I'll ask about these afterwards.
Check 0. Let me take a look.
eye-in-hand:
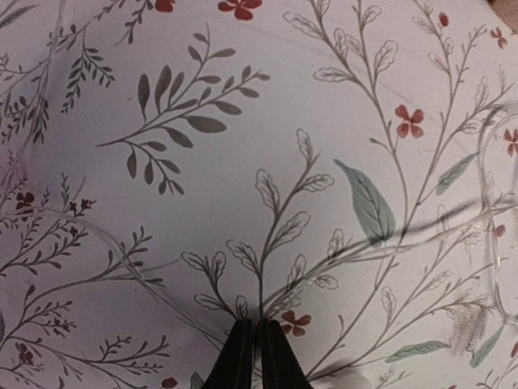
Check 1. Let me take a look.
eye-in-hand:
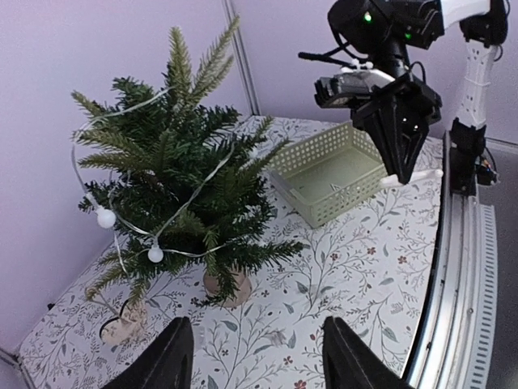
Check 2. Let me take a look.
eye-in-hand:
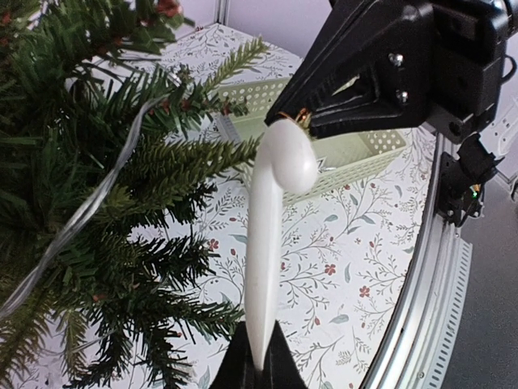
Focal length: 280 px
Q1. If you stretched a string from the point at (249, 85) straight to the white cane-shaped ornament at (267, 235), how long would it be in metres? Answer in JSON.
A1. {"answer_m": 0.420}

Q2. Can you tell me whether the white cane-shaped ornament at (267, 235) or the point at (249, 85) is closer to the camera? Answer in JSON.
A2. {"answer": "white cane-shaped ornament at (267, 235)"}

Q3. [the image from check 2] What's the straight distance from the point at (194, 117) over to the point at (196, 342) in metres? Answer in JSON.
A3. {"answer_m": 0.287}

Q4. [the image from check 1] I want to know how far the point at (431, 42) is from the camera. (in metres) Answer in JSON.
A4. {"answer_m": 0.274}

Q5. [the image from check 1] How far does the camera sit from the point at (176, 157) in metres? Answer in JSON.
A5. {"answer_m": 0.256}

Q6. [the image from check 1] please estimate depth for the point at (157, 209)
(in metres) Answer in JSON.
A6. {"answer_m": 0.265}

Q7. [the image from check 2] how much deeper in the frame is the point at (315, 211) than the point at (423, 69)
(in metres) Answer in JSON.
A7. {"answer_m": 0.321}

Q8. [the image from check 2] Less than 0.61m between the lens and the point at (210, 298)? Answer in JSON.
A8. {"answer": true}

